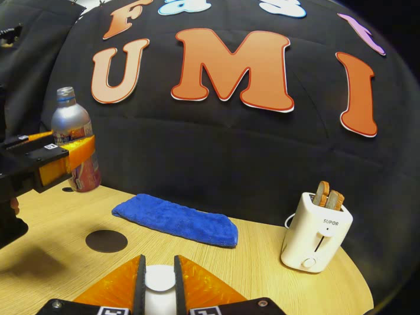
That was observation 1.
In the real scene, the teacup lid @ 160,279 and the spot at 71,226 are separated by 36.7 cm, point to point.
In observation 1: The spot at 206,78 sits 51.7 cm from the camera.
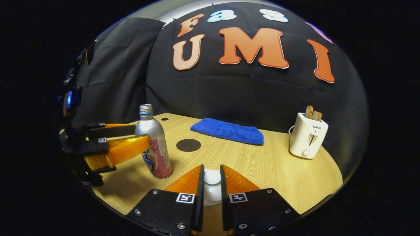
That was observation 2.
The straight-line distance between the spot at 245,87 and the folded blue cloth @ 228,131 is 25.5 cm.
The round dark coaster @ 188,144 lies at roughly 37.1 cm from the camera.
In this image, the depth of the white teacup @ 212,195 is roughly 8.7 cm.
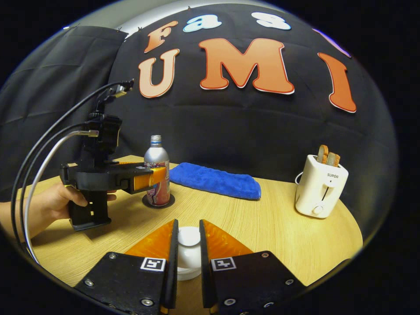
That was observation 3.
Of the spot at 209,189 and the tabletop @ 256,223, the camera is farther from the spot at 209,189.
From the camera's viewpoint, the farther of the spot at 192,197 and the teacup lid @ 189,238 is the spot at 192,197.
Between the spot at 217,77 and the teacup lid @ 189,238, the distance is 56.0 cm.
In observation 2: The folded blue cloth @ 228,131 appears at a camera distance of 47.1 cm.
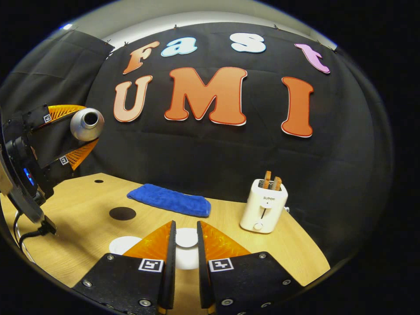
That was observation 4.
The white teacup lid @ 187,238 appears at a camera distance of 10.9 cm.
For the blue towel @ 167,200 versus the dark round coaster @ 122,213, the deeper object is the blue towel.
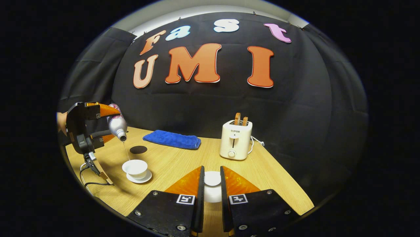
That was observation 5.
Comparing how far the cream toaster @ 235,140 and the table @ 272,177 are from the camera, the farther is the cream toaster.
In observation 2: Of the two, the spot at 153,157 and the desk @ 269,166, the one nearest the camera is the spot at 153,157.
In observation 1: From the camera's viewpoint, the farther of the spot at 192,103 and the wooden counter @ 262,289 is the spot at 192,103.
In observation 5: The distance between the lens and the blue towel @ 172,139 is 54.9 cm.
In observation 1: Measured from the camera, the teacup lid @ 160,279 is 10.1 cm away.
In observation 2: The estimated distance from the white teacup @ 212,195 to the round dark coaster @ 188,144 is 29.7 cm.
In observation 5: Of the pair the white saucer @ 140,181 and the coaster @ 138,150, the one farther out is the coaster.
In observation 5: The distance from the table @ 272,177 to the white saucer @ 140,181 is 39.5 cm.
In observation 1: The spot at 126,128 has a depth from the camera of 59.8 cm.
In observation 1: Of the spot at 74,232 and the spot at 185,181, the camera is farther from the spot at 185,181.
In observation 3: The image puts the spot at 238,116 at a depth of 48.6 cm.
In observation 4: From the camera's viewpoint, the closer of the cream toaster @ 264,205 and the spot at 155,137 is the cream toaster @ 264,205.
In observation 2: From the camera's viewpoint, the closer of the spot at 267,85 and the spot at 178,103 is the spot at 267,85.
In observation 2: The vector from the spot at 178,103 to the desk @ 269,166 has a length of 68.9 cm.
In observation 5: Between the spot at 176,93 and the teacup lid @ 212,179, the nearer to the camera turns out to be the teacup lid @ 212,179.
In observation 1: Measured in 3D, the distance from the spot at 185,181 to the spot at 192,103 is 26.9 cm.
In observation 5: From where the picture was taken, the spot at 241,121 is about 49.5 cm away.
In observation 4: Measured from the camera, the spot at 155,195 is 53.1 cm away.
